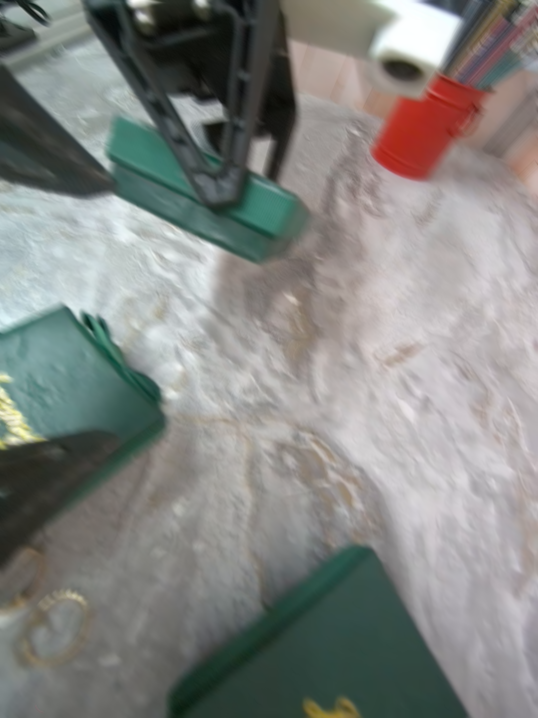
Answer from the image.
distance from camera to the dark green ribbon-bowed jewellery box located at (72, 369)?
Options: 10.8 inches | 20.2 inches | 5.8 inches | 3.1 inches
5.8 inches

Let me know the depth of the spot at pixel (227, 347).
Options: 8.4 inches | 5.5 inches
8.4 inches

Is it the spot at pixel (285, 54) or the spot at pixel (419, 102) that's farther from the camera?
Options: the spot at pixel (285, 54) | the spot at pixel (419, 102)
the spot at pixel (419, 102)

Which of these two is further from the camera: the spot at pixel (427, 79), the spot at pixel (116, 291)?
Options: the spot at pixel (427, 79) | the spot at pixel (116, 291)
the spot at pixel (116, 291)

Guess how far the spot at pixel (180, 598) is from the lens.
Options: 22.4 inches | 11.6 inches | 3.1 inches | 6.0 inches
6.0 inches

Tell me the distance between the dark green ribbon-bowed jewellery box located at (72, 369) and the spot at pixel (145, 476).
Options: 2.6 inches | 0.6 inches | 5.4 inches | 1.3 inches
2.6 inches

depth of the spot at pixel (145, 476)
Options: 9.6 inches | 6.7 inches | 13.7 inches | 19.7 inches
6.7 inches

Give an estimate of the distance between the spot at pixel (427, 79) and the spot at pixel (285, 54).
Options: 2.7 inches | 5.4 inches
2.7 inches

